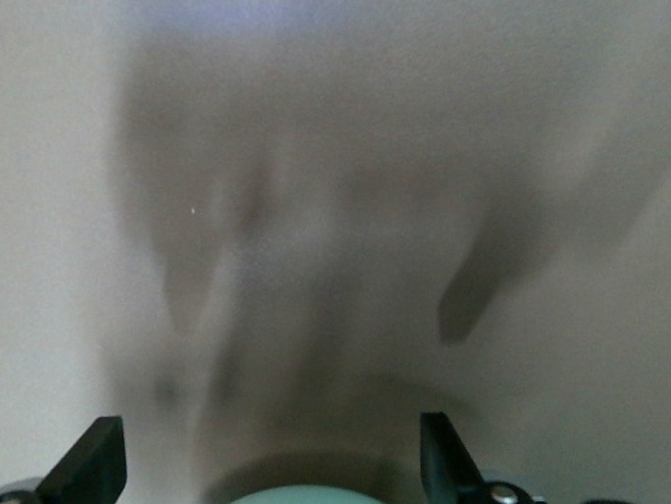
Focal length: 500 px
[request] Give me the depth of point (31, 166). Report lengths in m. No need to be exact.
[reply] 0.14 metres.
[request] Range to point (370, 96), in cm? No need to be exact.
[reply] 13 centimetres.
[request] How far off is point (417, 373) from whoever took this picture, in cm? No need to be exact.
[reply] 18 centimetres.
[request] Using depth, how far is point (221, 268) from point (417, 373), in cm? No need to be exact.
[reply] 8 centimetres.
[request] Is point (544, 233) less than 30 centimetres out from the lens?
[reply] Yes.
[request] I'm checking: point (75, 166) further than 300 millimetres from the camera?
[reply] No.
